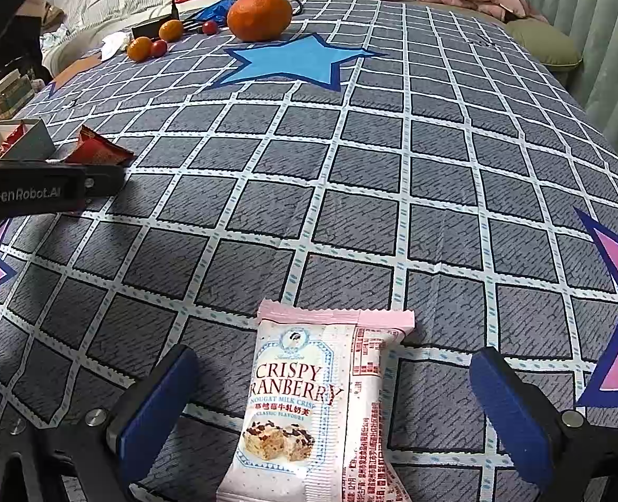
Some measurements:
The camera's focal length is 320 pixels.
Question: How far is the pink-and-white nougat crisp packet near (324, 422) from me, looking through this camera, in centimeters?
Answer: 8.1 cm.

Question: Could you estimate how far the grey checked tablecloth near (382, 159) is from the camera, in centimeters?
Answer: 17.4 cm.

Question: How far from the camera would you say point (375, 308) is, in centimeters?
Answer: 12.2 cm.

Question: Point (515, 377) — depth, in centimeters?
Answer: 7.6 cm.

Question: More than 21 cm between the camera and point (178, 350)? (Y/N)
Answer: N.

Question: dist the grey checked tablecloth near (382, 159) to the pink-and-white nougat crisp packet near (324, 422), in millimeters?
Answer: 141 mm.

